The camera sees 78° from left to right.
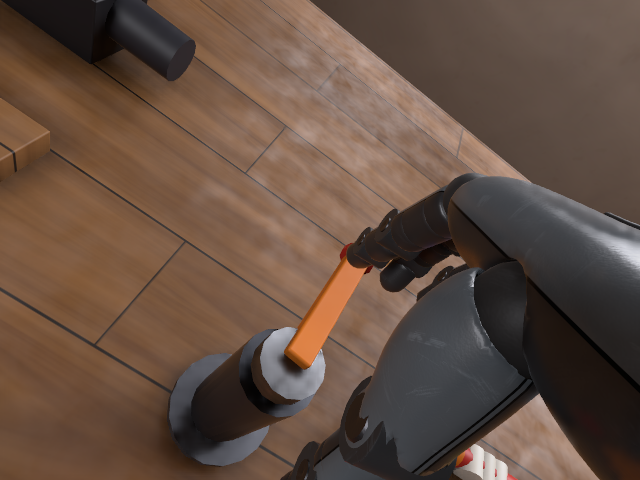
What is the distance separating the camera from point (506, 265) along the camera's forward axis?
8.5cm

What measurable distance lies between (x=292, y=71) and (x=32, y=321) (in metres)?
0.529

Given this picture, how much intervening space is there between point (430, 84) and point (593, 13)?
27.31 inches

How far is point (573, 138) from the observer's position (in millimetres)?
1946

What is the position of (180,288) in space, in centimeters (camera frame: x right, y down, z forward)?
(-13.4, 4.7, 38.1)

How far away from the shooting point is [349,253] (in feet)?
0.684

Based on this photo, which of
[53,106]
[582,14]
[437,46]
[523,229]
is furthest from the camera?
[437,46]

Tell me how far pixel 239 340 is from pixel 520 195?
0.331m

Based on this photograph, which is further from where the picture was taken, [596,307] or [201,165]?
[201,165]

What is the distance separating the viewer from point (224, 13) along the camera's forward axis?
2.146ft

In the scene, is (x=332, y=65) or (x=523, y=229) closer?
(x=523, y=229)

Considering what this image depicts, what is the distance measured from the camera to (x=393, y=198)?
2.054 ft

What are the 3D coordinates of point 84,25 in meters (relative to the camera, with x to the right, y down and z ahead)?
(-0.255, -0.232, 0.429)

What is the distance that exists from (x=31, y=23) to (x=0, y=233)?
10.95 inches

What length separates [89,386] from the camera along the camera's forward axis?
0.305 meters

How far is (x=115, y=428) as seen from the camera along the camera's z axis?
300mm

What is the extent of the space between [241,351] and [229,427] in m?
0.069

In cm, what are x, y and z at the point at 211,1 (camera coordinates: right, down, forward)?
(-17.9, -39.3, 65.3)

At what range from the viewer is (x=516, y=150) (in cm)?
208.0

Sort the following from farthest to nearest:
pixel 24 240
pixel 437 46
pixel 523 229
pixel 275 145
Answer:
pixel 437 46, pixel 275 145, pixel 24 240, pixel 523 229

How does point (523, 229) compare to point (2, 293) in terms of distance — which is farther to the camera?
point (2, 293)

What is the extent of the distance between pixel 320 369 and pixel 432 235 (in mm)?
135

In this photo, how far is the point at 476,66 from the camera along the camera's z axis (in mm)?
1885
